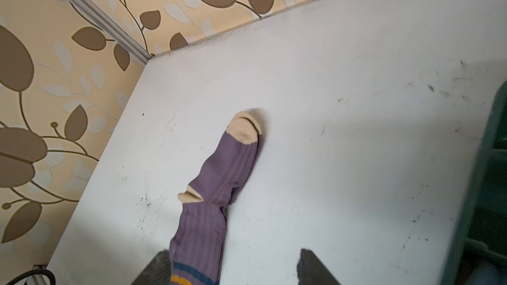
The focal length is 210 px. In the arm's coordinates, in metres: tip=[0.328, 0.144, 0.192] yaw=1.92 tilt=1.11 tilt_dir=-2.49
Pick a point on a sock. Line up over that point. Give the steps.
Sock: at (219, 208)
Going straight down, the gripper lands at: (318, 273)
Gap right in the image ≈ -0.129 m
Gap up in the image ≈ 0.085 m
Image right, in the arm's axes = (cos(yaw), sin(yaw)) = (cos(1.92), sin(1.92)) = (-0.342, 0.940)
Image up, in the arm's axes = (-sin(yaw), cos(yaw)) = (-0.940, -0.342)
Move = gap right × image right + gap up × image up = -0.129 × (-0.342, 0.940) + 0.085 × (-0.940, -0.342) = (-0.036, -0.150) m
New position = tip + move = (0.328, 0.144) + (-0.036, -0.150) = (0.292, -0.006) m
Distance to move = √((-0.036)² + (-0.150)²) = 0.154 m
Lined up before moving (within 0.02 m)? 0.154 ≥ 0.02, so no
